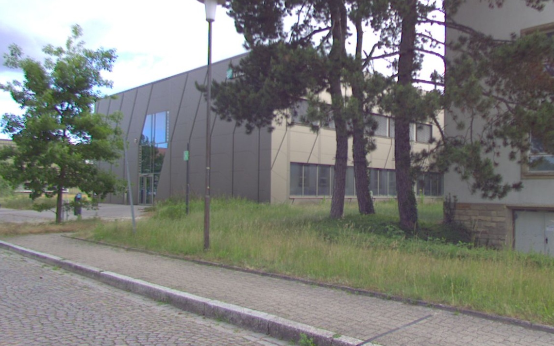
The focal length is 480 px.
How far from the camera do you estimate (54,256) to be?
38.8ft

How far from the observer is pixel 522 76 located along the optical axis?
12270 mm

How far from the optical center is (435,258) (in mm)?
9873

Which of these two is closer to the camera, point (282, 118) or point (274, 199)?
point (282, 118)

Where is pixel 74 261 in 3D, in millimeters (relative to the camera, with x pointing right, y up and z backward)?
(-4284, -1852, -11024)

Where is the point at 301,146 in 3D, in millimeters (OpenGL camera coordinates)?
(1654, 1673, -31134)

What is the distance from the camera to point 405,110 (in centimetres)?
1205

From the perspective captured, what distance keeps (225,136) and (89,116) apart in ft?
46.3

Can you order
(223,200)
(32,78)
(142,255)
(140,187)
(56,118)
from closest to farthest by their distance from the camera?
(142,255) < (32,78) < (56,118) < (223,200) < (140,187)

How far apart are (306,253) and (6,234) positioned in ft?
39.6

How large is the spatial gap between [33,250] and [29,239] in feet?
10.1

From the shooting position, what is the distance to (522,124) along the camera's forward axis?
1243cm

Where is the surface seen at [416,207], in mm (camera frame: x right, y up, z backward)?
(5203, -1252, -17549)

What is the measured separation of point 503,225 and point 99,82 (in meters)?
16.6

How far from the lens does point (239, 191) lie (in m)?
31.6

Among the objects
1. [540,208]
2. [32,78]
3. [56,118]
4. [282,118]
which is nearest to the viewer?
[282,118]

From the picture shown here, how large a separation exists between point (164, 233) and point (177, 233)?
0.30m

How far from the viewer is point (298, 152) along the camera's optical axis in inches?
1212

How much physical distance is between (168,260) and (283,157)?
1977 centimetres

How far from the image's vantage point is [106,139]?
1932cm

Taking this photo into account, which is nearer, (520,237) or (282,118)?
(282,118)

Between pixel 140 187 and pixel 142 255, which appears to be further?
pixel 140 187

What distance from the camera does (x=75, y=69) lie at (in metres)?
20.2
